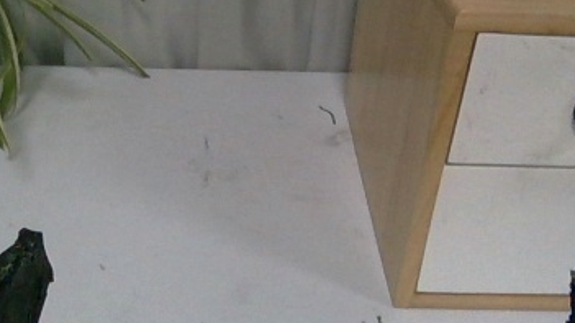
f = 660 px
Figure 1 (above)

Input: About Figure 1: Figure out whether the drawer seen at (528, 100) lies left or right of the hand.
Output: Right
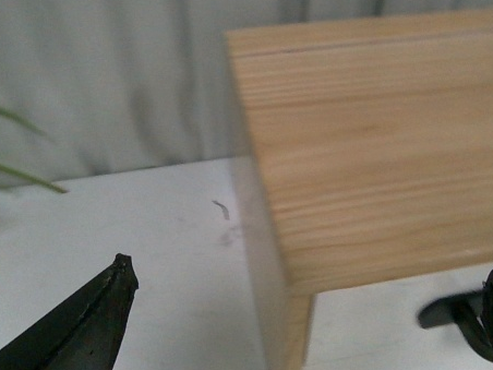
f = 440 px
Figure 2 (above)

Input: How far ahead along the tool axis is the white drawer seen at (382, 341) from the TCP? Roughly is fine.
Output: 9 centimeters
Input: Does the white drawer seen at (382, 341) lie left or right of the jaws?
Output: Right
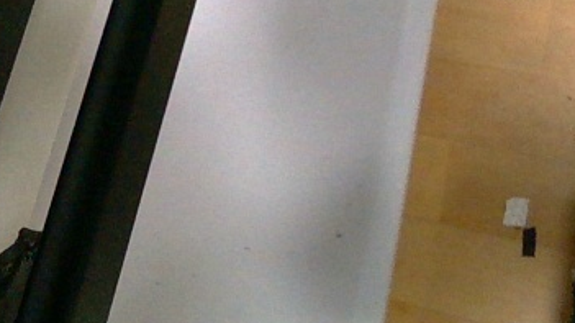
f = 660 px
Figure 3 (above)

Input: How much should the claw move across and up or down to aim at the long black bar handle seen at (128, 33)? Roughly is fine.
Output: Left 2 centimeters, up 3 centimeters
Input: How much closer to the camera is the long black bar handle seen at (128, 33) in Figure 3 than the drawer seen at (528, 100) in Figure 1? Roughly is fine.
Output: 25 centimeters
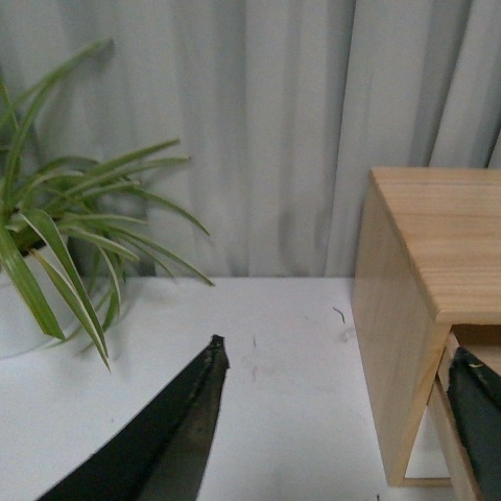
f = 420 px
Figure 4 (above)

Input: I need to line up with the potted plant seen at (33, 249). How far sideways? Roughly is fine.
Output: Left 28 centimeters
